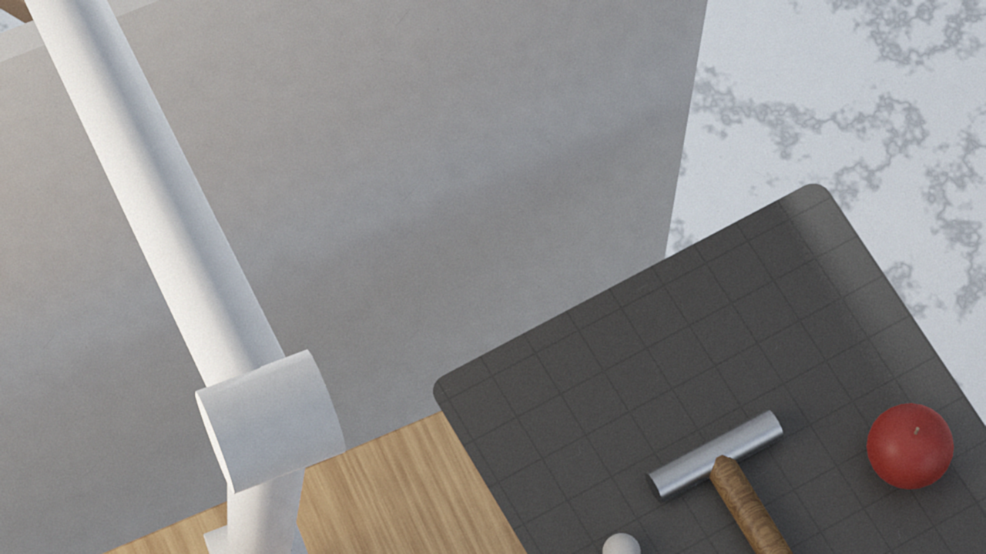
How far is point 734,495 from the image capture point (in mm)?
2352

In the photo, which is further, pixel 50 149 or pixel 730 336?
pixel 730 336

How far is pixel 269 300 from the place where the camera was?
8.417ft

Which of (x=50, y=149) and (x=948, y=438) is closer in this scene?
(x=50, y=149)

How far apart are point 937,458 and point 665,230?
55.9 cm

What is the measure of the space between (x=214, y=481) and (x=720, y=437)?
697 mm

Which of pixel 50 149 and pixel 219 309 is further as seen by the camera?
pixel 50 149

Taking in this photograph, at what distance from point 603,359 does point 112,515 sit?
0.651 metres

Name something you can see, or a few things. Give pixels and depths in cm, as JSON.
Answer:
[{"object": "hammer", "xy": [728, 478], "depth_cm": 235.6}]

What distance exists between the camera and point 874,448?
2.346 m

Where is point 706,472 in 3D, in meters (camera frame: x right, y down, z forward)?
(0.166, 0.152, 2.362)

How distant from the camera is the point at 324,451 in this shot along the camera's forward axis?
1.576 m

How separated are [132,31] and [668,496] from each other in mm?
594

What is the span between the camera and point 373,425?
296.0cm

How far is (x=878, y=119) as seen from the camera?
10.595 feet

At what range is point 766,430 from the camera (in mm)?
2371

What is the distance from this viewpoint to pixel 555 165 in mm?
2576

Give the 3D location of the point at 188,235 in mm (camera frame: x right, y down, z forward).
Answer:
(-166, -23, 1654)
